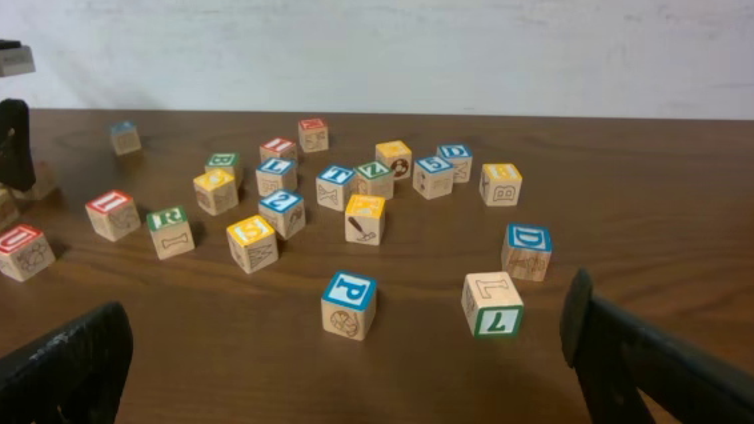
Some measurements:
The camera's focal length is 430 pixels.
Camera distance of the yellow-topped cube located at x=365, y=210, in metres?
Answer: 0.368 m from the camera.
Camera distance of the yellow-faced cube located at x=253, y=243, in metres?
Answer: 0.337 m from the camera.
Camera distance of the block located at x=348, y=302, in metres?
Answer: 0.282 m from the camera.
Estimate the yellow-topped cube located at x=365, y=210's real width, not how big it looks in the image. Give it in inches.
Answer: About 1.3 in.
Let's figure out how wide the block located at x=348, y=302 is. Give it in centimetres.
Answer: Just about 3.6 cm.
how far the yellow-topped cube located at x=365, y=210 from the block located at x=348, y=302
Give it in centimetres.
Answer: Best guess: 10.3 cm.
